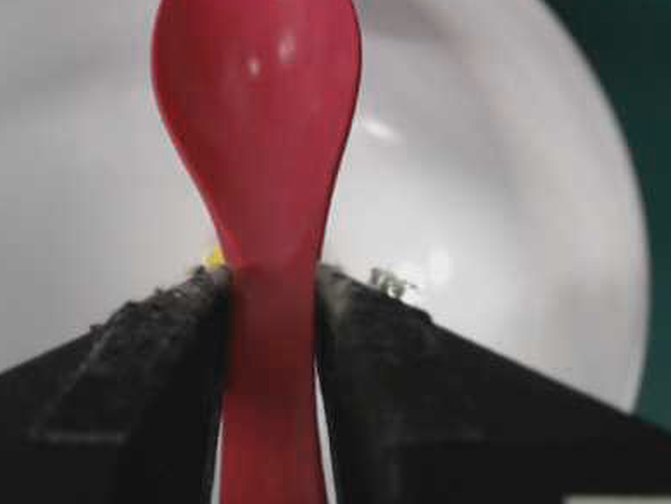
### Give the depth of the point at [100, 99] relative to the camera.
Roughly 233 millimeters

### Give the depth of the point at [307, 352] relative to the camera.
Roughly 159 millimeters

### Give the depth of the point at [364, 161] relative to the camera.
Roughly 238 millimeters

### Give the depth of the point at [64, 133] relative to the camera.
Roughly 234 millimeters

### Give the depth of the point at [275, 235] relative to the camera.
Roughly 167 millimeters

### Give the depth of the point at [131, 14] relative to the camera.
Roughly 221 millimeters

